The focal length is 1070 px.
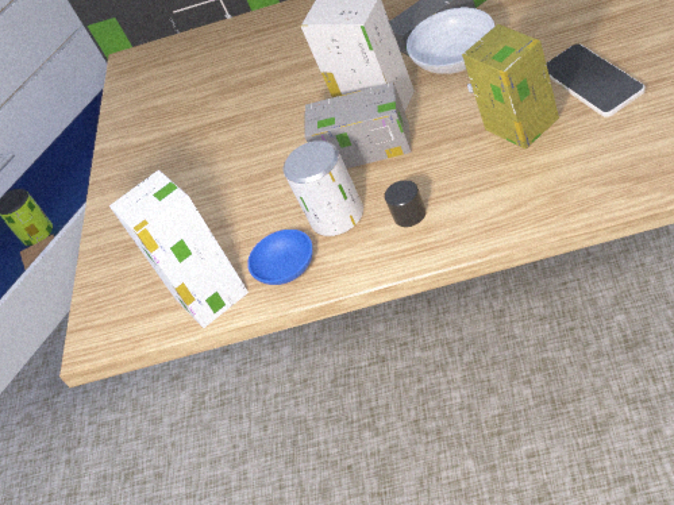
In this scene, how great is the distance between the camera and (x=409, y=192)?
4.439 feet

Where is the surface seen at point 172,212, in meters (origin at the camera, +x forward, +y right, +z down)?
(1.263, -0.190, -0.046)

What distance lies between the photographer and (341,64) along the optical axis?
147.0 centimetres

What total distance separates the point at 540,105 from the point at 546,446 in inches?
27.79

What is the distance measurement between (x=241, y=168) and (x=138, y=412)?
816mm

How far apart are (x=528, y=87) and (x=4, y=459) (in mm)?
1418

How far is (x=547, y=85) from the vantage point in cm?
136.9

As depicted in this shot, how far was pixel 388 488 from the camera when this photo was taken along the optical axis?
74.43 inches

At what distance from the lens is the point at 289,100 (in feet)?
5.353

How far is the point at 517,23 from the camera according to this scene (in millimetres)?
1577

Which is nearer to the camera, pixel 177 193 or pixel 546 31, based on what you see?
pixel 177 193

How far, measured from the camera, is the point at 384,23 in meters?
1.448

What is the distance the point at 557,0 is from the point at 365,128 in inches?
15.49

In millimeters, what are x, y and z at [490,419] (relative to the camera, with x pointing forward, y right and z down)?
(1909, 276, 299)

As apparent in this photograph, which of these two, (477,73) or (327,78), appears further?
(327,78)

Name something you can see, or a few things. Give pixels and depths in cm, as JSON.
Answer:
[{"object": "phone", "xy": [593, 80], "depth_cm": 143.0}, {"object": "cylinder", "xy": [405, 203], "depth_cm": 134.4}]

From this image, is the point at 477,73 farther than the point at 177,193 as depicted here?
Yes

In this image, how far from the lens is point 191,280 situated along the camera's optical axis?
1328mm
